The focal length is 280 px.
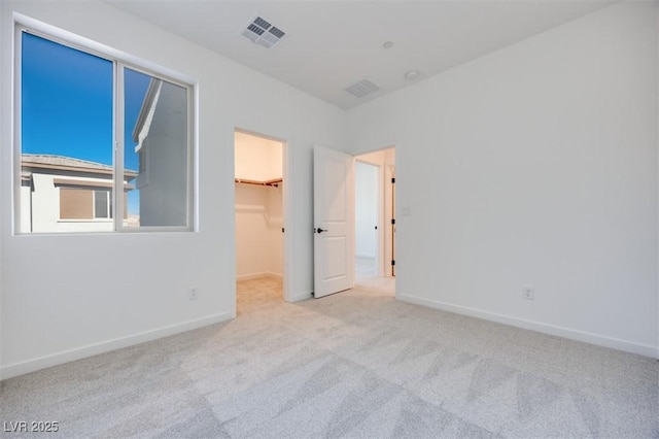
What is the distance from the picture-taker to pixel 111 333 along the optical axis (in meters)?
2.28

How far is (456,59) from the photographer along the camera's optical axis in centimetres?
307

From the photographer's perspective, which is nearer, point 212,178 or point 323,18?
point 323,18

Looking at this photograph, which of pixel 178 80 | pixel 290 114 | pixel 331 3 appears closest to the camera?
pixel 331 3

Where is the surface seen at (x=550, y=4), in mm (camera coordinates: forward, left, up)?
(2295, -1839, 1787)

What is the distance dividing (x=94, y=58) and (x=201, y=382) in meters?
2.78

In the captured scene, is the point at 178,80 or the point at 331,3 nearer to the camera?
the point at 331,3

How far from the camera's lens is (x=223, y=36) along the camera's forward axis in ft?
8.80

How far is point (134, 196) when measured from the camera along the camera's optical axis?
255 cm

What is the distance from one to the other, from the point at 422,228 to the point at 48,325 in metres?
3.64

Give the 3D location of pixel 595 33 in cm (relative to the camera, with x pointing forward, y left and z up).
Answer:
(238, -230, 161)

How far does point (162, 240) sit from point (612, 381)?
3609 mm

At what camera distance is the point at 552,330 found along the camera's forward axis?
2576mm

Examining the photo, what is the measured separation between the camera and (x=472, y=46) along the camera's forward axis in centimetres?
285

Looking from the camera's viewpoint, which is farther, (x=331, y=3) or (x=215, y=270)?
(x=215, y=270)

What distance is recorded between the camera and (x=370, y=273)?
18.4 ft

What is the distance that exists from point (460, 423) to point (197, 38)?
3714 millimetres

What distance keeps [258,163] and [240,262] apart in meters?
1.88

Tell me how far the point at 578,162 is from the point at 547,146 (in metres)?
0.28

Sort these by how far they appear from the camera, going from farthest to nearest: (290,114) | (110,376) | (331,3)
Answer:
1. (290,114)
2. (331,3)
3. (110,376)

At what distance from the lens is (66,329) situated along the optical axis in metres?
2.10

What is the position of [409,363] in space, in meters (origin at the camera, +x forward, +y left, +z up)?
(2.07, -0.60, -1.08)

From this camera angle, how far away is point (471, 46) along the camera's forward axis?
2848 mm
